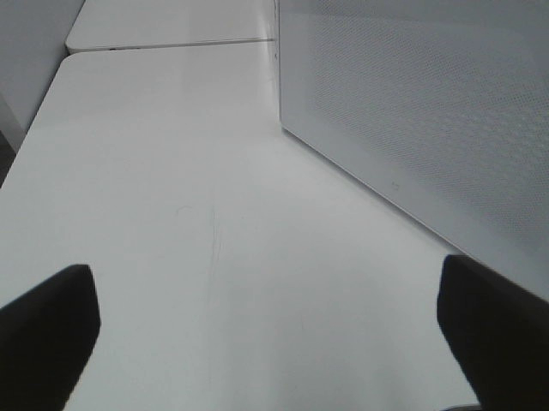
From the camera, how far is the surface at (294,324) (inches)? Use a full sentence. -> The surface at (294,324) appears at a camera distance of 14.7 in.
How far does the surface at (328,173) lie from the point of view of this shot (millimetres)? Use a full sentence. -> The surface at (328,173) sits 489 mm from the camera.
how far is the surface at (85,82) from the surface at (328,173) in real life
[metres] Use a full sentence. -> From the surface at (328,173) to the surface at (85,82) it is 0.398 m.
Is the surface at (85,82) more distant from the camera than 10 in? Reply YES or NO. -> YES.
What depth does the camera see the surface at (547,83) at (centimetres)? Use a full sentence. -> The camera is separated from the surface at (547,83) by 26.5 cm.
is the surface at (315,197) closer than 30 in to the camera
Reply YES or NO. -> YES.
